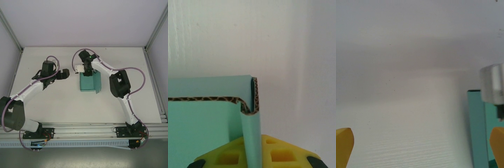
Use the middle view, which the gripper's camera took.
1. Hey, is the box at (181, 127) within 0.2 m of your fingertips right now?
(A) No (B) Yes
B
